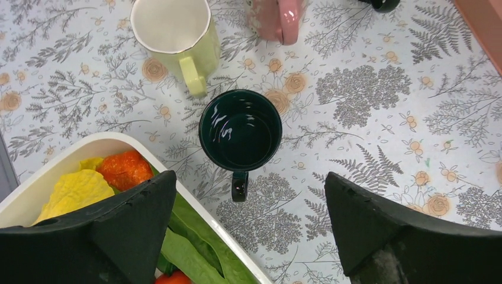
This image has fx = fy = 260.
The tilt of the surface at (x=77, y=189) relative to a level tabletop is 17 deg.
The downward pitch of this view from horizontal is 82 deg.
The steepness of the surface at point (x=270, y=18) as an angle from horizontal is 88 deg.
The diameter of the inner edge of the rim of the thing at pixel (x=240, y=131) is 3 inches.
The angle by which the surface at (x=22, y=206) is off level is 40 deg.
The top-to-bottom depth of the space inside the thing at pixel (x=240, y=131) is 3 inches.
